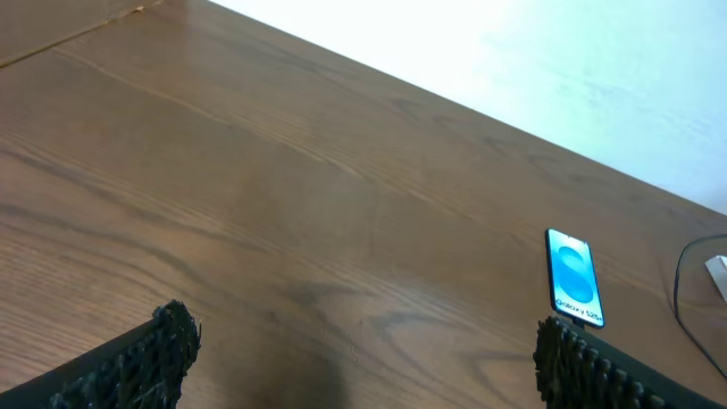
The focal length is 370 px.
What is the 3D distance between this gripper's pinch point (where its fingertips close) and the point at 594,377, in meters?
0.052

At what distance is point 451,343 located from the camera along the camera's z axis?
1.377 feet

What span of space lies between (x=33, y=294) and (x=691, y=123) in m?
1.044

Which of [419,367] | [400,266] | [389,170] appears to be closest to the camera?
[419,367]

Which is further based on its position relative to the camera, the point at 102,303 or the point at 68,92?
the point at 68,92

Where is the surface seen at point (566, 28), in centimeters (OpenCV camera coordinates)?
(35.5, -31.5, 65.3)

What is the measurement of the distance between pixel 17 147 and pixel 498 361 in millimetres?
604

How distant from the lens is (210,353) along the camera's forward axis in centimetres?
34.2

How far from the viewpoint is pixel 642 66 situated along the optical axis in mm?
667

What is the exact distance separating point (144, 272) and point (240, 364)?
13.6cm

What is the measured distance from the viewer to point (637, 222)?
702mm

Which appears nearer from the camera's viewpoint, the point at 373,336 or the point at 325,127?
the point at 373,336

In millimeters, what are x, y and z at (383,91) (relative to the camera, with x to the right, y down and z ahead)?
(31, -226, 734)

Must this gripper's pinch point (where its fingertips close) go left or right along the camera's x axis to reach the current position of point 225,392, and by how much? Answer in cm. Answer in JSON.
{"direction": "left", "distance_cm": 12.5}

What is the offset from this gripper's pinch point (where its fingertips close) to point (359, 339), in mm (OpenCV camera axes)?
(-8, 109, 297)

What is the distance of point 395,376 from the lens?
0.378 meters

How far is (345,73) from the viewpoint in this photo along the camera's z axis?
73.9cm

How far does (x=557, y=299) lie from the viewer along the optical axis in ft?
1.653

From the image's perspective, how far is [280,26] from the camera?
76.9 centimetres

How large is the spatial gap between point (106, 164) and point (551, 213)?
0.668m

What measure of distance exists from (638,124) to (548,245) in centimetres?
38.5

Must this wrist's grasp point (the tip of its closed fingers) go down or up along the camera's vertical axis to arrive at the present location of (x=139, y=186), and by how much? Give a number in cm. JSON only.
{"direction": "up", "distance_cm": 5.5}

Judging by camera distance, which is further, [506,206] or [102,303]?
[506,206]

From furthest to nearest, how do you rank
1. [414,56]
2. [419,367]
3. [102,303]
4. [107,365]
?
[414,56] > [419,367] > [102,303] > [107,365]

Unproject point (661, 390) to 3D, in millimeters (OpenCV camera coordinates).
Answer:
(49, 31, 61)

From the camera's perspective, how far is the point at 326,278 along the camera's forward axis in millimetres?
427

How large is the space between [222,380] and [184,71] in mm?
490
